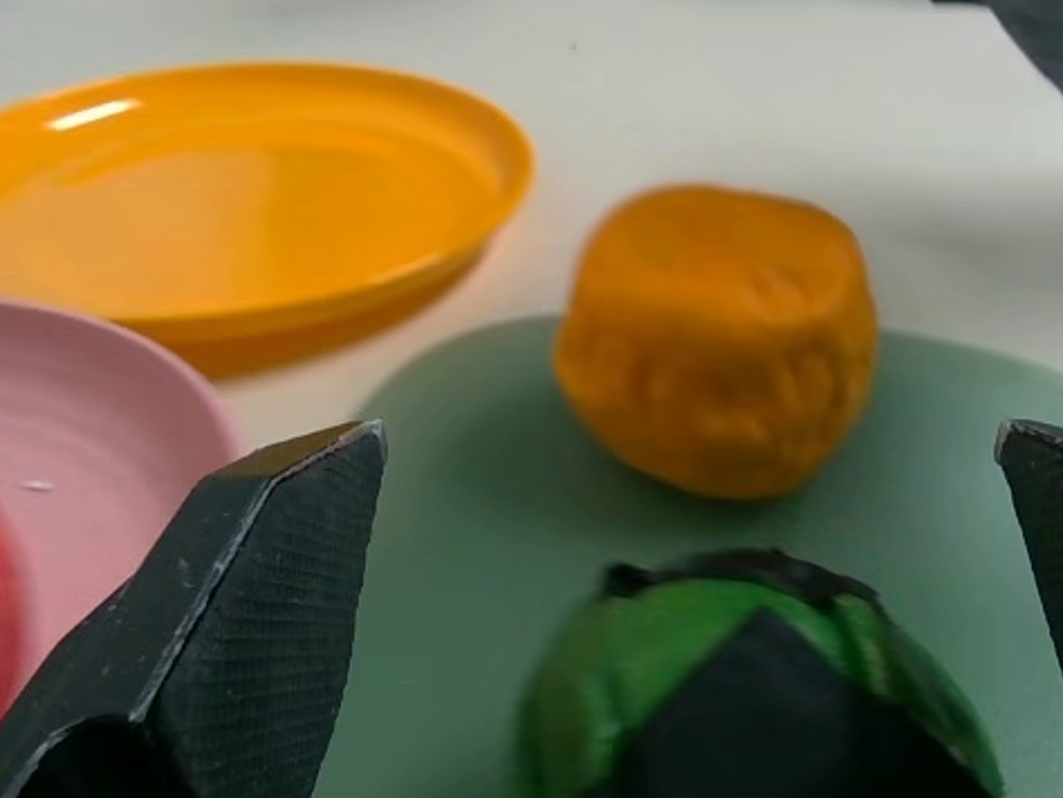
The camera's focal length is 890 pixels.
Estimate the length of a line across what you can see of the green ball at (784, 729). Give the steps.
Actual size ≈ 5.6 cm
Endpoints: (519, 729), (983, 729)
Size in pixels = 983 - 519 = 464 px
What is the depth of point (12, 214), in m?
0.290
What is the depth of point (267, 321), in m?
0.232
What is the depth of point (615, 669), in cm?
10.2
